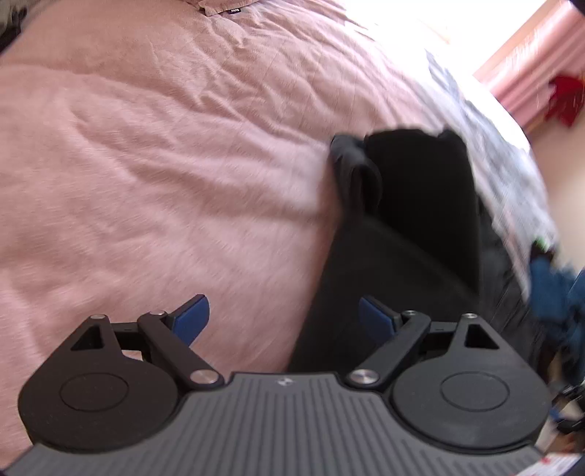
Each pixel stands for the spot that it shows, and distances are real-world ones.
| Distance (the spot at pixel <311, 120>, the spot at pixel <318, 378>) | 345 millimetres. |
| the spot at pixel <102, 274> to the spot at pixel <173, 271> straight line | 58 millimetres. |
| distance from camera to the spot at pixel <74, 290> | 156 millimetres. |
